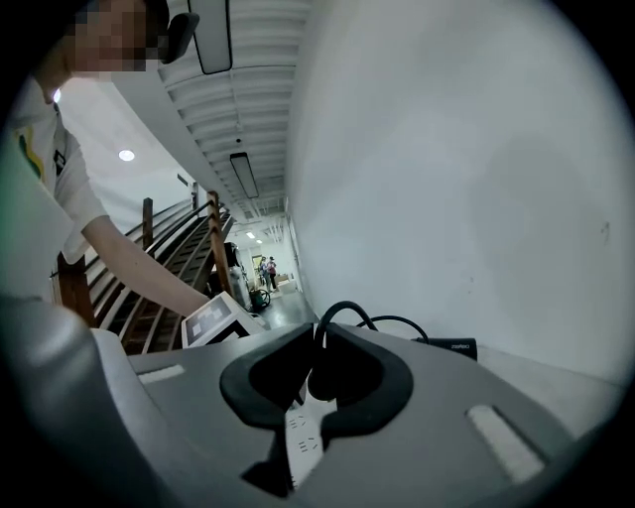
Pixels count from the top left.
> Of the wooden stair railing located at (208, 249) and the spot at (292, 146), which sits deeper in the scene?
The wooden stair railing located at (208, 249)
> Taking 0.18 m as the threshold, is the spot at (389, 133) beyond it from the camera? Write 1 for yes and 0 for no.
1
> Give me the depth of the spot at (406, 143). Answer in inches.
~10.9 in
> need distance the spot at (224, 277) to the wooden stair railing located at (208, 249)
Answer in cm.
~48.9 cm
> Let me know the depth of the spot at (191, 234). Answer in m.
~1.383 m
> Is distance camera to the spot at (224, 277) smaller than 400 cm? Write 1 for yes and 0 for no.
1
